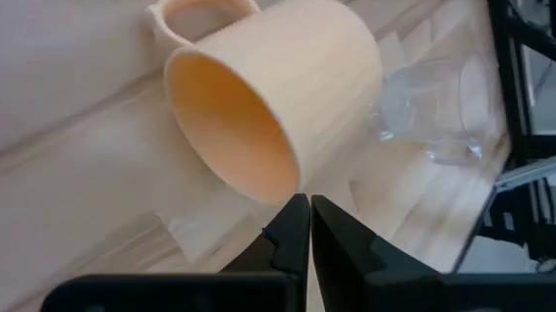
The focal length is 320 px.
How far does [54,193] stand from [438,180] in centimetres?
38.4

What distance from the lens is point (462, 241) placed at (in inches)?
17.36

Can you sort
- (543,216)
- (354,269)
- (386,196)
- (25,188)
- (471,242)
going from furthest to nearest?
(543,216), (471,242), (386,196), (25,188), (354,269)

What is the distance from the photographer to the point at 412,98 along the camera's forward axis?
266 millimetres

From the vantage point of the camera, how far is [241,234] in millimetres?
207

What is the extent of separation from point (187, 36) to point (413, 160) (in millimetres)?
270

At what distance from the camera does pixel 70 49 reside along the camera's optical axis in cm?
14.4

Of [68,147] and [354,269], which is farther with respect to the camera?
[68,147]

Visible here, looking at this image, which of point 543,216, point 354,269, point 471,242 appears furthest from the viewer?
point 543,216

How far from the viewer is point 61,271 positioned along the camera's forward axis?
145mm

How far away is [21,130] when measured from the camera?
13.4 cm

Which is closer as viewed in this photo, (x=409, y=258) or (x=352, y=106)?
(x=409, y=258)

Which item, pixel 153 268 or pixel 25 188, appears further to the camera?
pixel 153 268

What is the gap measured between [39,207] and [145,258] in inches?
2.18

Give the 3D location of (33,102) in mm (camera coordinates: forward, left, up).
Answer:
(137, 105, 23)

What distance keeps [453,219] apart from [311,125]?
0.378 meters

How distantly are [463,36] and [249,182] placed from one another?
405 millimetres

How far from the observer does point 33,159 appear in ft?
0.451

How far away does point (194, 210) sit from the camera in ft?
0.609

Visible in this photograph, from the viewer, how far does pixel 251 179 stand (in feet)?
0.577

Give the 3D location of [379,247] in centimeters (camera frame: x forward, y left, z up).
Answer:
(6.8, -2.2, -2.0)

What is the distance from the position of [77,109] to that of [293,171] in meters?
0.104

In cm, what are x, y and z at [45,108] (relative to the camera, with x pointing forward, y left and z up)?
(13.9, 10.2, 2.1)
